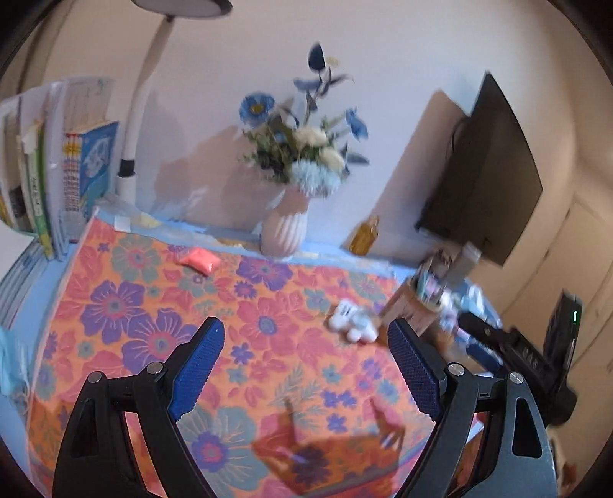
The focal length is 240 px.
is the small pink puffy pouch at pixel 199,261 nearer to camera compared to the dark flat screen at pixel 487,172 yes
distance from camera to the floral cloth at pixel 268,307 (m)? 0.383 meters
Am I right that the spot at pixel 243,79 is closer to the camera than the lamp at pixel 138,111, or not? no
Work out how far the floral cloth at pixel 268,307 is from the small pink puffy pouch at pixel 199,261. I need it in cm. 14.0 centimeters
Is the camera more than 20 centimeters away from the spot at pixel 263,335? yes
